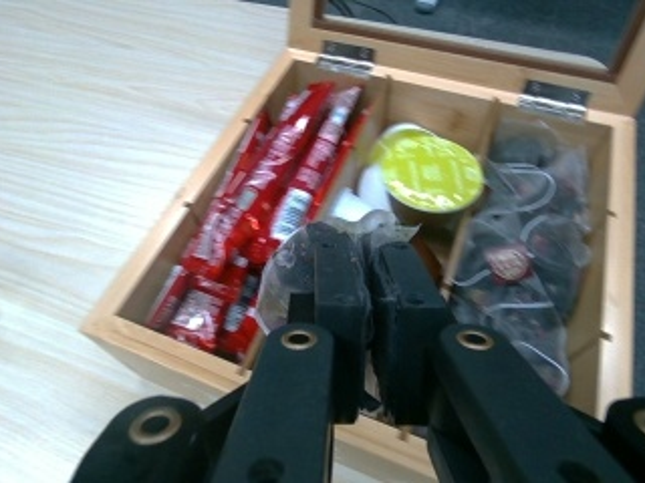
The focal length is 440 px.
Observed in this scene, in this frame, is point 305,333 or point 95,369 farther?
point 95,369

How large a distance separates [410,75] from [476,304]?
157mm

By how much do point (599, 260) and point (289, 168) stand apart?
0.166 meters

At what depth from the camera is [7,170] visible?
1.181ft

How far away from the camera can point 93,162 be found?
0.360 metres

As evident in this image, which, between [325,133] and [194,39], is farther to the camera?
[194,39]

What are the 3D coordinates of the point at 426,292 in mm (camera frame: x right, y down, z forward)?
(19, 10, 82)

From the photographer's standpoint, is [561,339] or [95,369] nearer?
[561,339]

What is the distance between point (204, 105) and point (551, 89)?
0.912 ft

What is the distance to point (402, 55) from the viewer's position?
11.36 inches

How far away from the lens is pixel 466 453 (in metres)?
0.068

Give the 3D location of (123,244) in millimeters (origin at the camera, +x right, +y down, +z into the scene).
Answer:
(-142, 2, 313)

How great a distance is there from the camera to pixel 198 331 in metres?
0.227

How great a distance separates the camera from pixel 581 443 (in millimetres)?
50

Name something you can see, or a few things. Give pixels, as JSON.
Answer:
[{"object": "clear tea-bag sachet", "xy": [293, 264]}]

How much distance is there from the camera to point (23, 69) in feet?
1.435

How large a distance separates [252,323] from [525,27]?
5.459 feet

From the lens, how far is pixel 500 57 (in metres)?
0.271
